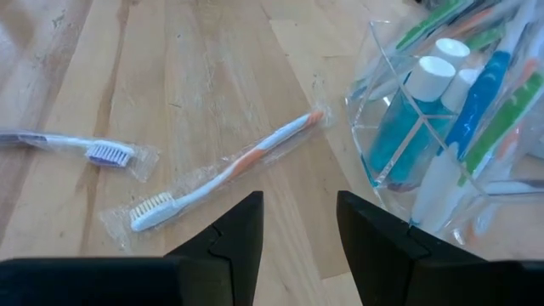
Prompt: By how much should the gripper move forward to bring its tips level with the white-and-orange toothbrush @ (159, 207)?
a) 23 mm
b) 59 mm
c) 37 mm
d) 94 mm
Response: b

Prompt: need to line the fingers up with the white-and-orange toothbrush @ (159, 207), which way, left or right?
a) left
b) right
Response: a

